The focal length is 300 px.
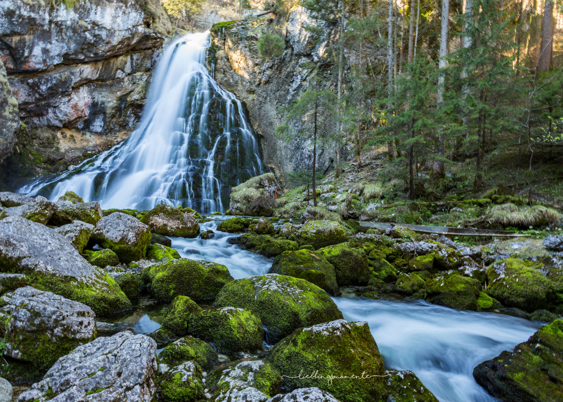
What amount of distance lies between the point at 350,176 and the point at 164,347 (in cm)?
1454

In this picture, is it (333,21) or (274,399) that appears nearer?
(274,399)

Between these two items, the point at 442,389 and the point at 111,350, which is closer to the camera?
the point at 111,350

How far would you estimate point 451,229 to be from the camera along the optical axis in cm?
860

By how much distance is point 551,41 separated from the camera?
45.1 feet

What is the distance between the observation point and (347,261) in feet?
21.6

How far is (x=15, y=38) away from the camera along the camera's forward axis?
20.3 meters

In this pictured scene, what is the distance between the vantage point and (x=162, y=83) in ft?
84.1

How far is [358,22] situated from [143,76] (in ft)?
60.7

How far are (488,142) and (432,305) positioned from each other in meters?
9.02

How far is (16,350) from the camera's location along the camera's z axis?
2709 millimetres

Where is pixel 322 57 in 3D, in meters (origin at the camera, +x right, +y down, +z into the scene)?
(3.03, -10.70, 22.45)

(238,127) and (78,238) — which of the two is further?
(238,127)

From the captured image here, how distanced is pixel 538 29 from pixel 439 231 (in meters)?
16.5

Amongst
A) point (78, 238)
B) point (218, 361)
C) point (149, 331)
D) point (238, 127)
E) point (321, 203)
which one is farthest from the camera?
point (238, 127)

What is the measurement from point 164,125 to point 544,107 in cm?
2259

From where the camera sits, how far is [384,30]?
21.7 meters

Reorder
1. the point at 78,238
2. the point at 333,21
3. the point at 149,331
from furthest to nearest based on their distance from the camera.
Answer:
the point at 333,21 → the point at 78,238 → the point at 149,331

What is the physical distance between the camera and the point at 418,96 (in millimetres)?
10086

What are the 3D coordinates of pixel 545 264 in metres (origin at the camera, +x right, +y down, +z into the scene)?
(5.18, 1.25, 5.93)

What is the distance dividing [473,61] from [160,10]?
27.4m

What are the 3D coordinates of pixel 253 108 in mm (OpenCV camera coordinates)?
(-2427, -7885, 25734)

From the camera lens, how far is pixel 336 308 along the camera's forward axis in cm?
434
